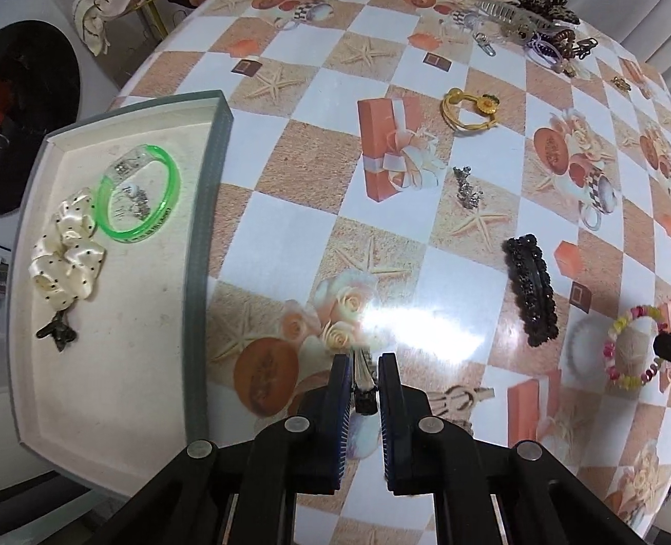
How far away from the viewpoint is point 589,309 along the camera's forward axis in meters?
0.196

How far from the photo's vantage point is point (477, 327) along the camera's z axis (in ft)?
0.642

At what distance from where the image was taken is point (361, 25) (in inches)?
9.94

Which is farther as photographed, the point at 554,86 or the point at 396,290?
the point at 554,86

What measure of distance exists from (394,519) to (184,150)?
317 millimetres

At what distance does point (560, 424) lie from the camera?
0.586ft

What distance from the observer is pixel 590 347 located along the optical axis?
0.622 ft

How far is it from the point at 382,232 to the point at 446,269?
5.0 cm

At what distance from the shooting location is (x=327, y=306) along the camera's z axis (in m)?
0.200

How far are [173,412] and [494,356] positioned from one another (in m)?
0.226

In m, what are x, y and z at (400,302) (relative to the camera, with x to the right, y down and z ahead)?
(0.042, 0.019, 0.200)

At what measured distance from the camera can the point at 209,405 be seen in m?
0.188

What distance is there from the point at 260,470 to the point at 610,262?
11.88 inches

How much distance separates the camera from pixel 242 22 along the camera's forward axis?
253 millimetres

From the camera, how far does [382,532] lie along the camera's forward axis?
0.167m

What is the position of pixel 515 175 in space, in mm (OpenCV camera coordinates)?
(143, -80, 218)

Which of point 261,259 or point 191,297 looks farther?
point 261,259

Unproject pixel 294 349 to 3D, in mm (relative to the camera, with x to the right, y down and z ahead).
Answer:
(-26, 48, 195)

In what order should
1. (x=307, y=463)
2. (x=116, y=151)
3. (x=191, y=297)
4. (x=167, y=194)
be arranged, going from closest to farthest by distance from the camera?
(x=307, y=463)
(x=191, y=297)
(x=167, y=194)
(x=116, y=151)

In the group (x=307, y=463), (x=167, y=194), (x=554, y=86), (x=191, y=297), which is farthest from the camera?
(x=554, y=86)

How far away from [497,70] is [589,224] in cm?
17.9

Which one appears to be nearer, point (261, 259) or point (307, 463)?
point (307, 463)

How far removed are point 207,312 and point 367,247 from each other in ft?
0.381
